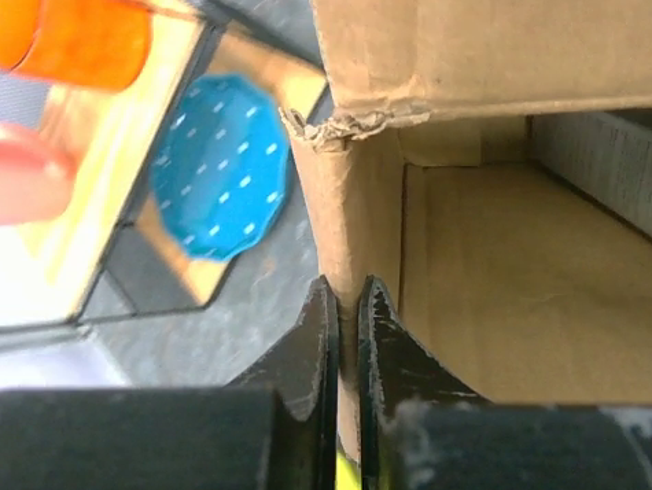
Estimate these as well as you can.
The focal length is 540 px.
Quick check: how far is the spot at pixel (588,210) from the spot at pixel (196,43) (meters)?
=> 0.299
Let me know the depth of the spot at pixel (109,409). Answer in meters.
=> 0.035
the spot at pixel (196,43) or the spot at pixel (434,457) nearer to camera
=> spot at pixel (434,457)
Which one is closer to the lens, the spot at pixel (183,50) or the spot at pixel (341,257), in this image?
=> spot at pixel (341,257)
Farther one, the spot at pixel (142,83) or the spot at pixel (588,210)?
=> spot at pixel (142,83)
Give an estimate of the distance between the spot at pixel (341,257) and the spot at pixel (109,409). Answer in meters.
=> 0.087
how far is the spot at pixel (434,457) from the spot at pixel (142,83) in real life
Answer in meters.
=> 0.446
